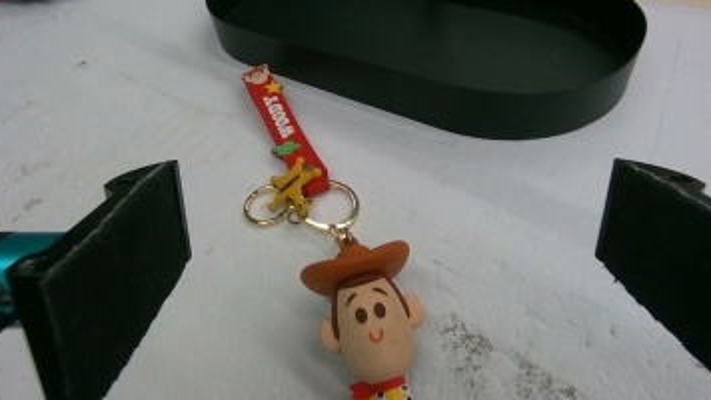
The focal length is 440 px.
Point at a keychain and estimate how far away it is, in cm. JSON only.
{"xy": [372, 323], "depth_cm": 13.8}
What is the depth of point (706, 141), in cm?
20.7
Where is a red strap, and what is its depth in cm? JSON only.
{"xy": [294, 147], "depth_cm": 22.6}
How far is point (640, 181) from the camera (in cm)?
7.8
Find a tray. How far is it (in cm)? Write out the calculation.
Position in the image: (484, 45)
Edge pixels: (209, 7), (632, 68)
Size in pixels = √((632 - 209)² + (68 - 7)²) = 427 px
True size ≈ 28.3 cm
Depth = focal length × true size / size in pixels = 440 × 28.3 / 427 = 29.2 cm
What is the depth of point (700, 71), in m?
0.245
